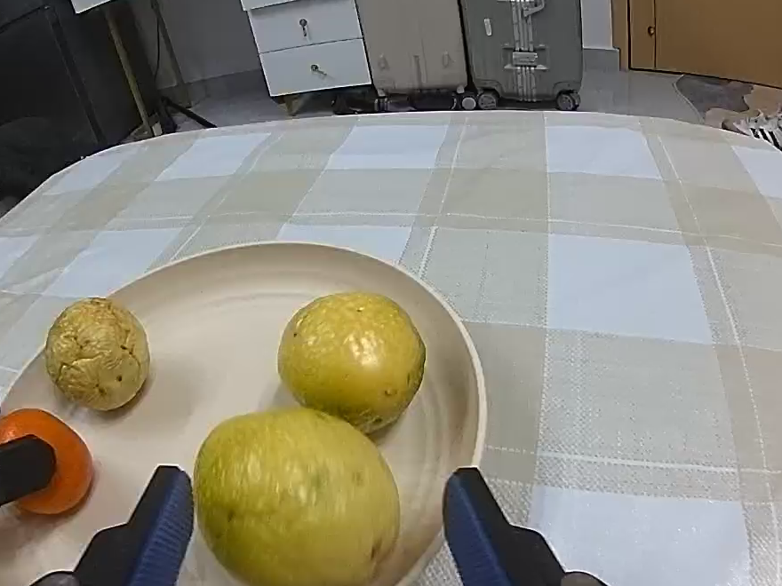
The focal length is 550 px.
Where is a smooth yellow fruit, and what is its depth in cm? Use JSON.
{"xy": [352, 360], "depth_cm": 15.5}
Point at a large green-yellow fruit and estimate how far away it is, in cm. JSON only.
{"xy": [297, 518], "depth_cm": 11.3}
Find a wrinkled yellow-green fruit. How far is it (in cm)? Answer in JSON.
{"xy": [97, 352], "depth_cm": 19.4}
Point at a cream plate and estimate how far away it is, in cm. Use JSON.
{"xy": [239, 285], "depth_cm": 24.5}
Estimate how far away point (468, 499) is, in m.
0.093
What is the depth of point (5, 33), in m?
1.564
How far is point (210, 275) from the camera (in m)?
0.246
